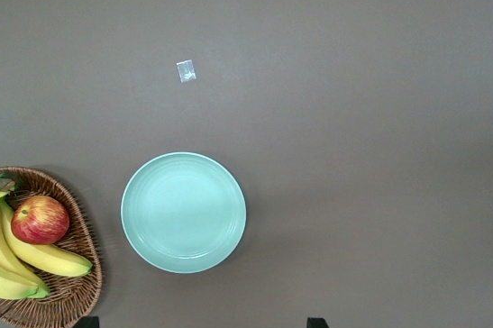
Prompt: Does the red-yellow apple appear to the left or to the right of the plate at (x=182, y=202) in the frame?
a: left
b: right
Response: a

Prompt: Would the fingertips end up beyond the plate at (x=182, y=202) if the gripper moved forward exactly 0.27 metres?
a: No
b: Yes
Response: a

